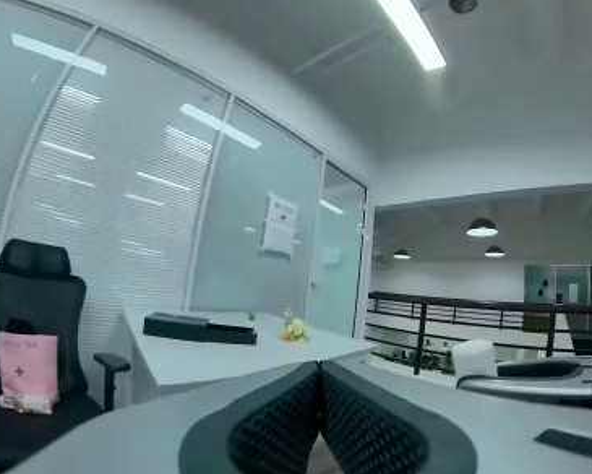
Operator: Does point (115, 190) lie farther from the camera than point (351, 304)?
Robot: No.
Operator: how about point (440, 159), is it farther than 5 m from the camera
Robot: No.
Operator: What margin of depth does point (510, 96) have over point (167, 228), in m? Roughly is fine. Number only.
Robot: 0.7
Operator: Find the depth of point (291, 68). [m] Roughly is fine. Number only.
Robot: 2.3
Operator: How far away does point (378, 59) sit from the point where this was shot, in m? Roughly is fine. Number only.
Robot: 2.5
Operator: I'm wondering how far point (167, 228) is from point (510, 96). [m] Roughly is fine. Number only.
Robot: 4.0
